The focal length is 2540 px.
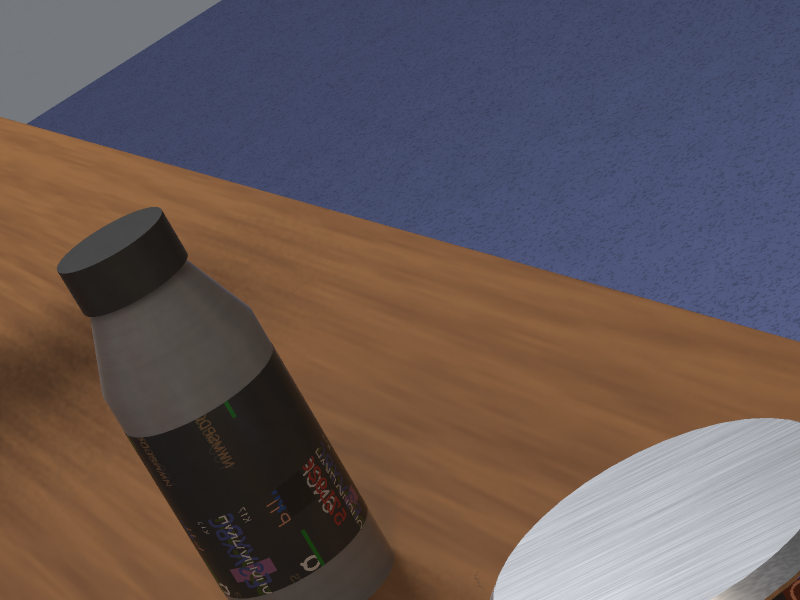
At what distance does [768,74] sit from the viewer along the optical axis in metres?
3.185

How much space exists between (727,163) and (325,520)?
2383mm

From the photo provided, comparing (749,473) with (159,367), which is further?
(159,367)

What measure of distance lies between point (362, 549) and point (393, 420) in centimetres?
10.2

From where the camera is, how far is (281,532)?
635mm

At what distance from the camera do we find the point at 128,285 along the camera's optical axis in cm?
61.8

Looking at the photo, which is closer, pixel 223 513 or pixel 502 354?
pixel 223 513

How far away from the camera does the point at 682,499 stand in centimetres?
52.8

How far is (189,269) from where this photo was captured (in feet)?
2.068

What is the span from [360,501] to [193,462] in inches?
1.96

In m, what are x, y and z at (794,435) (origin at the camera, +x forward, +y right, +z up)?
(0.528, 0.082, -0.028)

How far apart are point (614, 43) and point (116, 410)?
120.17 inches

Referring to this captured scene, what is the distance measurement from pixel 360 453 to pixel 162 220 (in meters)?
0.135

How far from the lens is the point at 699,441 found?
1.798 feet

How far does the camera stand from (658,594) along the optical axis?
497 mm

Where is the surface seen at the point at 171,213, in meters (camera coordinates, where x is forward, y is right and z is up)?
(1.073, -0.097, 0.037)

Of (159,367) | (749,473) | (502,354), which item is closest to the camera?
(749,473)

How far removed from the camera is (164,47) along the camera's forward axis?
5.188 metres

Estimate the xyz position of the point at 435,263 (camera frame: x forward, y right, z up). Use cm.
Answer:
(84.9, 1.2, 1.2)

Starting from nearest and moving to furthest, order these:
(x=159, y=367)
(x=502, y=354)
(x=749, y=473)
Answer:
(x=749, y=473), (x=159, y=367), (x=502, y=354)

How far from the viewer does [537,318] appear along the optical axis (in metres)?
0.759

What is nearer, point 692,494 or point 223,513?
point 692,494

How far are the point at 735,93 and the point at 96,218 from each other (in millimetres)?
2141
